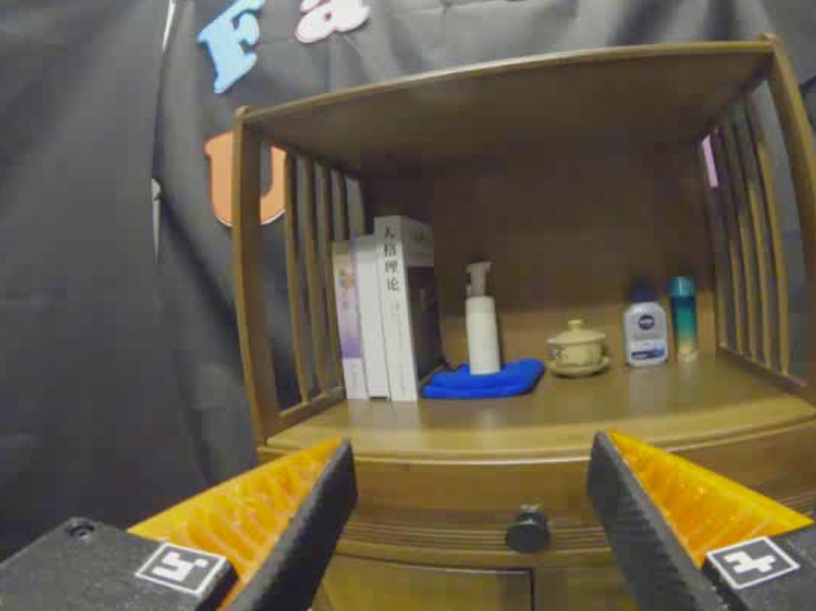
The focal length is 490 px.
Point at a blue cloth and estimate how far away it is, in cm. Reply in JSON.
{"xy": [454, 382], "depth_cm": 62.4}
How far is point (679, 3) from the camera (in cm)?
102.1
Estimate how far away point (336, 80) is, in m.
1.143
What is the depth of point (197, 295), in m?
1.149
